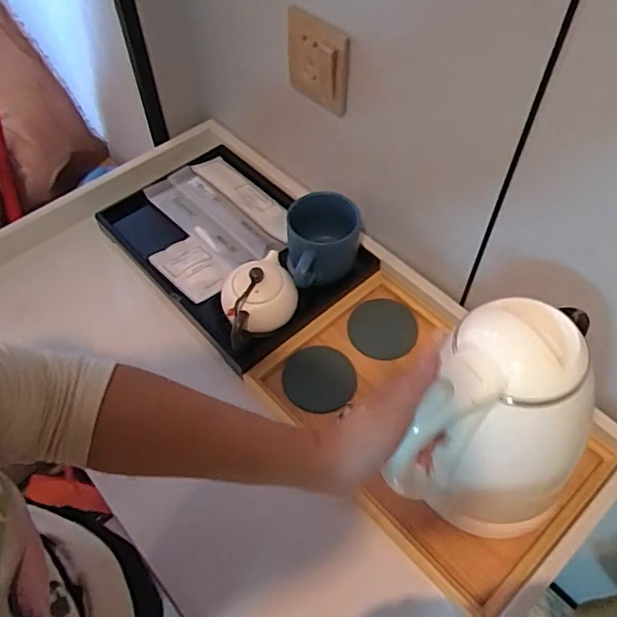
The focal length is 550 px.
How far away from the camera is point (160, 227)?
0.76 metres

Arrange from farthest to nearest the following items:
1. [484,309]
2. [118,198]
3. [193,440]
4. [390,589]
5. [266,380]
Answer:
[118,198] > [266,380] > [390,589] > [484,309] > [193,440]

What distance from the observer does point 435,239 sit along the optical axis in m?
0.64

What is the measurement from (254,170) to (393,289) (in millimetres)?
289

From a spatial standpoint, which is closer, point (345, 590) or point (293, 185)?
point (345, 590)

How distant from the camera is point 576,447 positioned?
0.45 m

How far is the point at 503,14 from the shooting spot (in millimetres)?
414

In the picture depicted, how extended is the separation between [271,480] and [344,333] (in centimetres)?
29.5

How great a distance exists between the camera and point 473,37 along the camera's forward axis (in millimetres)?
448

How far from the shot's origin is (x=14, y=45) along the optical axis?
88.0 cm

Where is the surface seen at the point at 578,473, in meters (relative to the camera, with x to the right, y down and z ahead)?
(0.269, 0.164, 0.549)

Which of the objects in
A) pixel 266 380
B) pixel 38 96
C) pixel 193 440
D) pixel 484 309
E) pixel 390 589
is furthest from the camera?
pixel 38 96

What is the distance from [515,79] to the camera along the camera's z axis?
1.499 feet

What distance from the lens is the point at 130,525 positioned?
1.788 ft

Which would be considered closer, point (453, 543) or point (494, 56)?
point (494, 56)

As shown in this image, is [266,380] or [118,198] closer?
[266,380]

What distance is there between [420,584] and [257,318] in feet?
1.00

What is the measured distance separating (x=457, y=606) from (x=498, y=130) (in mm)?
429

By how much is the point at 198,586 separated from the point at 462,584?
244mm

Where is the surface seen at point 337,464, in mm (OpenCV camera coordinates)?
(19, 105, 372)

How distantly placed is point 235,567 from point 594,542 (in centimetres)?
49.3

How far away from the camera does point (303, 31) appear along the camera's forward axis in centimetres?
57.3

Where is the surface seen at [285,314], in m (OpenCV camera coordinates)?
(-0.026, 0.007, 0.611)
